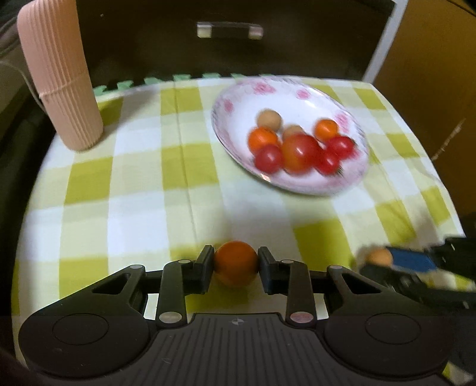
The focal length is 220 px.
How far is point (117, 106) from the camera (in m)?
0.252
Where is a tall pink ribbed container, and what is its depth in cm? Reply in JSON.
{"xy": [78, 119], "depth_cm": 17.3}
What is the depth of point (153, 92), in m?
0.271
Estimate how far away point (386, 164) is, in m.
0.259
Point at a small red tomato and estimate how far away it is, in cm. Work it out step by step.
Location: (268, 160)
Edge pixels: (254, 159), (283, 159)
Size in pixels = 283 − 254 = 29 px
Real size ≈ 2.6 cm
Distance from the camera = focal length × real size ÷ size in pixels = 220 × 2.6 ÷ 29 = 19.7 cm
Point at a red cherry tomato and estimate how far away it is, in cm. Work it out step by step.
Location: (301, 150)
Edge pixels: (301, 134), (301, 174)
Size in pixels = 174 − 134 = 40 px
Real size ≈ 3.7 cm
Distance from the camera = focal length × real size ÷ size in pixels = 220 × 3.7 ÷ 40 = 20.4 cm
